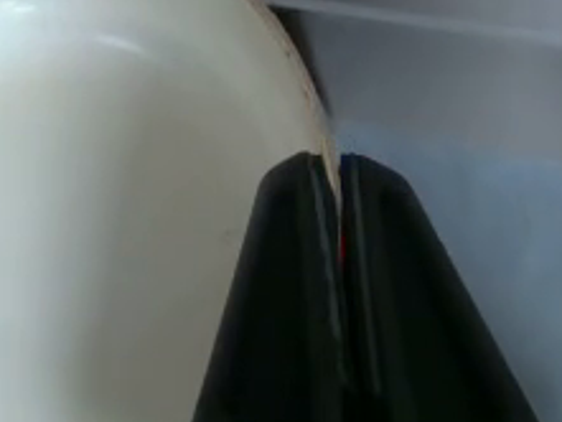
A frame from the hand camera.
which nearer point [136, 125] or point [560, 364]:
point [136, 125]
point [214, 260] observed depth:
15 cm
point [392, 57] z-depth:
76 cm
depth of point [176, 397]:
14 cm
